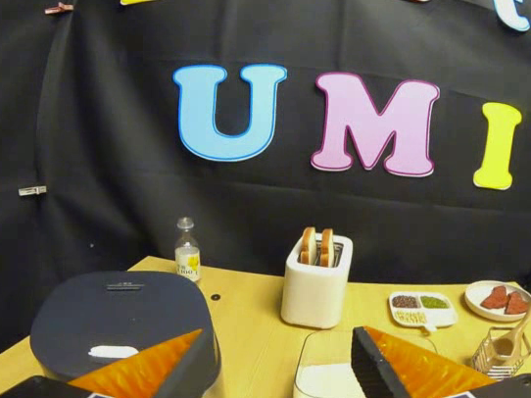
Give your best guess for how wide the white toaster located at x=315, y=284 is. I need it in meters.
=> 0.121 meters
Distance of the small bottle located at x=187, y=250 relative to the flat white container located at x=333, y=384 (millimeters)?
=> 490 millimeters
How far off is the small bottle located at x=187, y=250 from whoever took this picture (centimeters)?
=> 72.6 centimeters
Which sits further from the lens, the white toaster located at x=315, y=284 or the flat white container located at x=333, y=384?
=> The white toaster
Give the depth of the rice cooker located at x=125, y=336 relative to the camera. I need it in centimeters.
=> 27.6 centimeters
